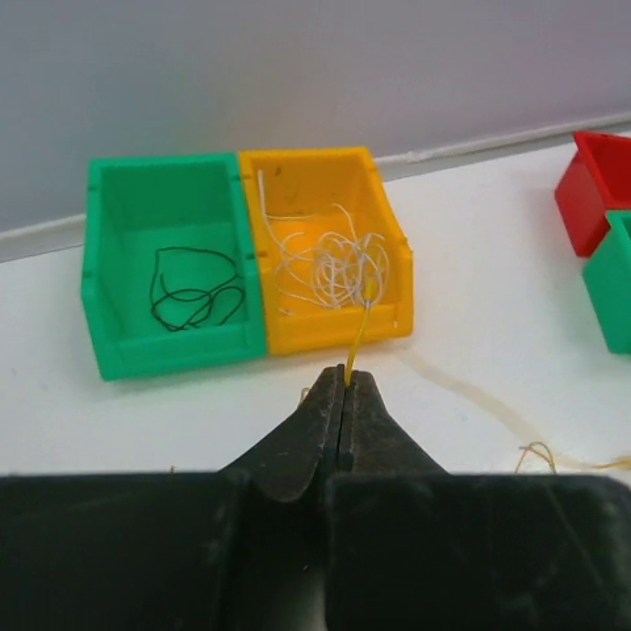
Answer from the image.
Query: Would the green plastic bin at (168, 235) go between two walls 20 cm apart? (Y/N)
Result: Y
Query: How far do you reckon the green plastic bin at (168, 235) is from the yellow plastic bin at (310, 184) (centimeters)?
Result: About 14.1 cm.
